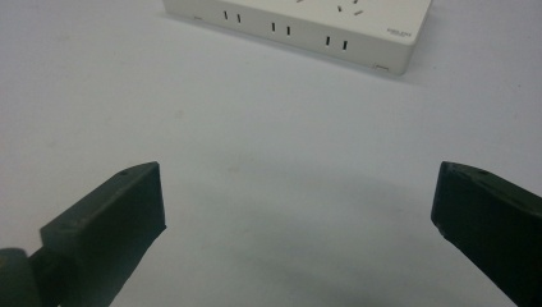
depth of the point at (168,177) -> The depth is 15.6 centimetres.
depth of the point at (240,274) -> The depth is 12.3 centimetres.
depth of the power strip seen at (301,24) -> The depth is 20.3 centimetres.
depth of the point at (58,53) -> The depth is 23.8 centimetres.
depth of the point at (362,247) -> The depth is 12.7 centimetres.
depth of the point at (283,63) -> The depth is 21.0 centimetres.
